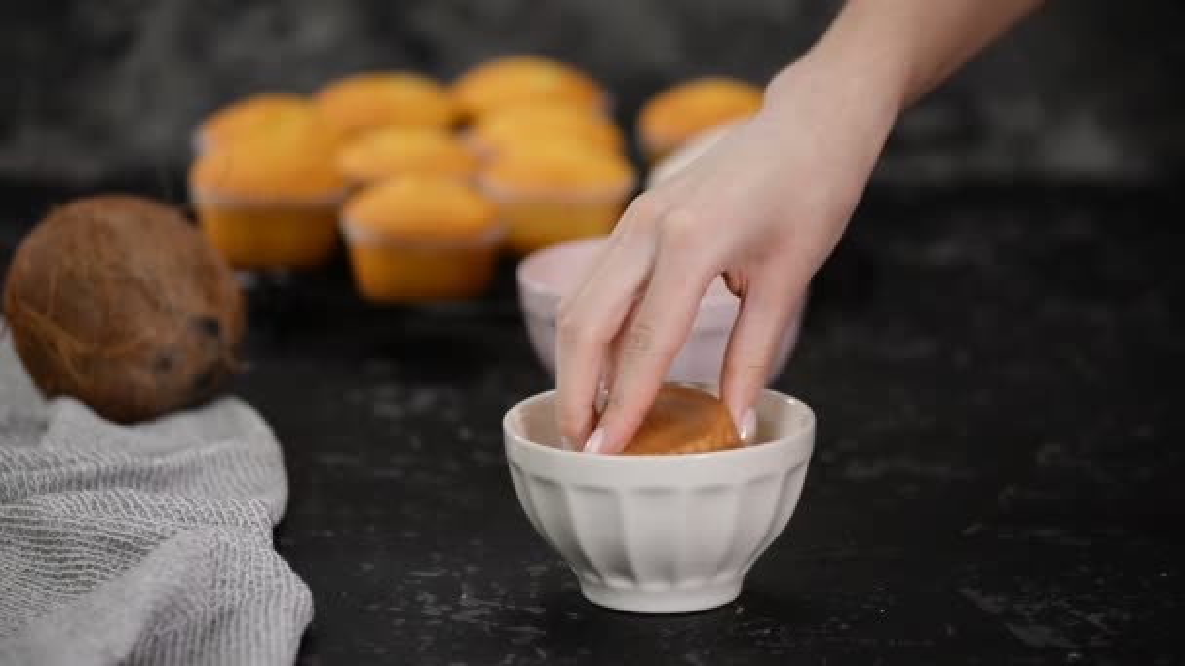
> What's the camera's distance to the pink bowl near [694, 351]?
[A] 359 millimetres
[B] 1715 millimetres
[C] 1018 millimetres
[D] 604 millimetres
[C]
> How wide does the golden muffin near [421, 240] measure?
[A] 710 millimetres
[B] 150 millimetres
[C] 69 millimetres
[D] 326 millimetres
[C]
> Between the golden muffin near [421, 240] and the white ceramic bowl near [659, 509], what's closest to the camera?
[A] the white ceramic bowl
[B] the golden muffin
[A]
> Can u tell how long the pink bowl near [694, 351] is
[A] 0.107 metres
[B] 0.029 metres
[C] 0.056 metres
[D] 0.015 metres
[A]
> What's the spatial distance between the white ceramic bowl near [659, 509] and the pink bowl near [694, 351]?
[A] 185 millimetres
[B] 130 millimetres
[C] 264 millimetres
[A]
